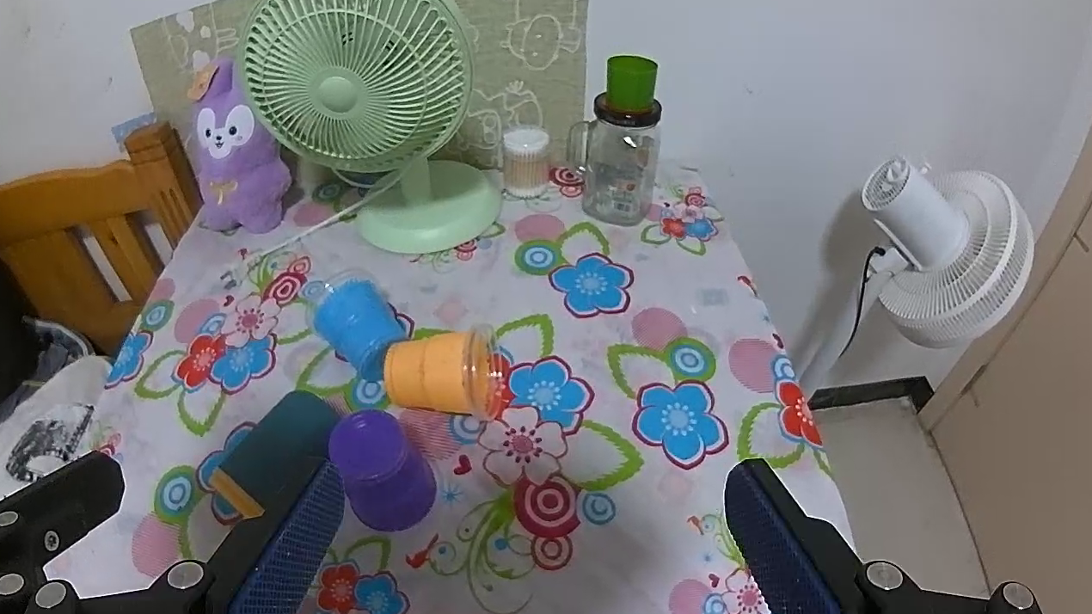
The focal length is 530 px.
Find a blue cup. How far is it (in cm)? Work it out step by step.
Position in the image: (353, 316)
Edges: (334, 348), (385, 299)
Size in pixels = √((385 - 334)² + (348 - 299)²) = 71 px
Actual size ≈ 6.2 cm
Distance from the camera = focal length · actual size / size in pixels = 530 · 6.2 / 71 = 46.3 cm
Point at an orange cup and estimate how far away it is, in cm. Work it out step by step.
Position in the image: (449, 371)
Edges: (443, 334), (443, 411)
Size in pixels = 411 - 334 = 77 px
Actual size ≈ 6.0 cm
Distance from the camera = focal length · actual size / size in pixels = 530 · 6.0 / 77 = 41.3 cm
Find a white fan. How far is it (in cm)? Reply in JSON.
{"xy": [955, 270], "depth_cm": 57.0}
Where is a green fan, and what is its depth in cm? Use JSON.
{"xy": [353, 60], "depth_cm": 37.4}
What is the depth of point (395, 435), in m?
0.334
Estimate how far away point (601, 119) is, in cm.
52.9
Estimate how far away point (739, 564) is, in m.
0.342
